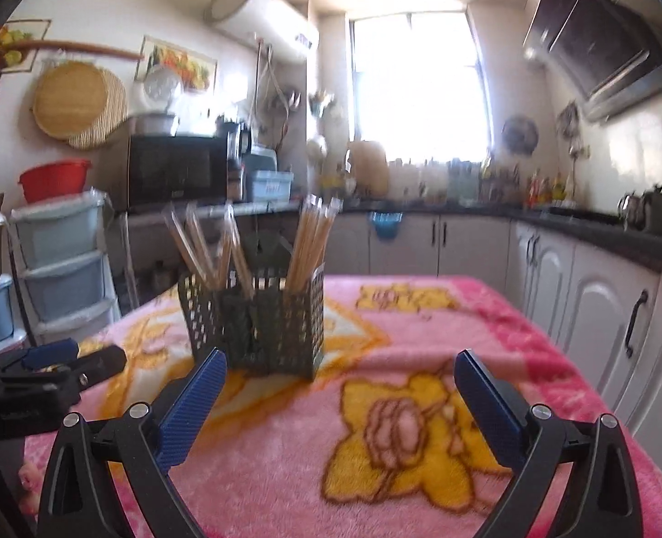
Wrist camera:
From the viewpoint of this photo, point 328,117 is 2.12 metres away.
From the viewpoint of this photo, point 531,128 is 1.49 metres away.
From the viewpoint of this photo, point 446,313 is 0.48 metres away.
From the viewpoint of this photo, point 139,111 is 0.97 metres away.
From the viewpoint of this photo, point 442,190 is 1.92 metres away.
